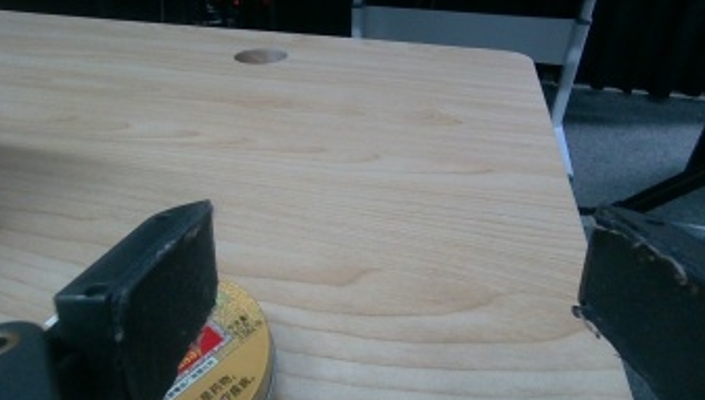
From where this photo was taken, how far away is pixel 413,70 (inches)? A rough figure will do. 16 inches
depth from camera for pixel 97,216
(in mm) 217 millimeters
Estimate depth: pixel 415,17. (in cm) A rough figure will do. 139 centimeters
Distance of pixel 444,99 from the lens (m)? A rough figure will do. 0.35 meters
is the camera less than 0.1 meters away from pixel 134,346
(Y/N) Y
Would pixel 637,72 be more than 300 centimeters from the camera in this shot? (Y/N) N
